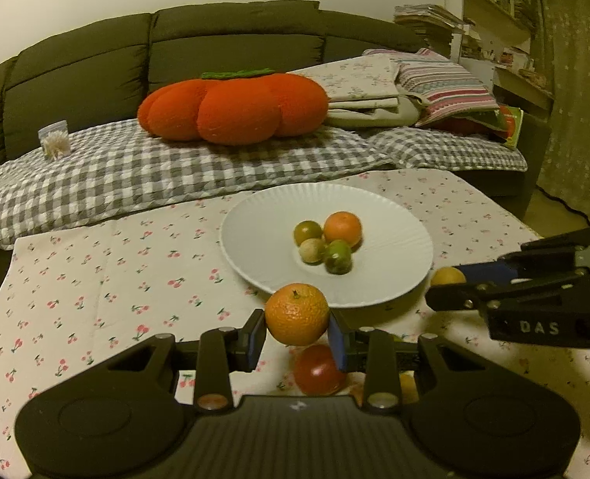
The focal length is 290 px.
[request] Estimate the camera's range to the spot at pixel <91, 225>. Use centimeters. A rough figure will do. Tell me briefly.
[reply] Measured from the camera, the spot at pixel <91, 225> is 34 cm away.
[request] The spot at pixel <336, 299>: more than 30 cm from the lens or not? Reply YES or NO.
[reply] NO
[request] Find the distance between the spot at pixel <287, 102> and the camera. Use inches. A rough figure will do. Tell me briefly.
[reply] In this image, the depth of the spot at pixel <287, 102> is roughly 17 in.
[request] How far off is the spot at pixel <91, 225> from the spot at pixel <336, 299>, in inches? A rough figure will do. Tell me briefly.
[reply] distance from the spot at pixel <336, 299> to the spot at pixel <91, 225> is roughly 14 in
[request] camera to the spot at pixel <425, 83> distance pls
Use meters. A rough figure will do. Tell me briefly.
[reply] The range from the camera to the spot at pixel <425, 83> is 0.63 m.
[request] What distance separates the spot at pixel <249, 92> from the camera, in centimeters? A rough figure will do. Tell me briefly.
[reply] The spot at pixel <249, 92> has a depth from the camera of 40 cm.
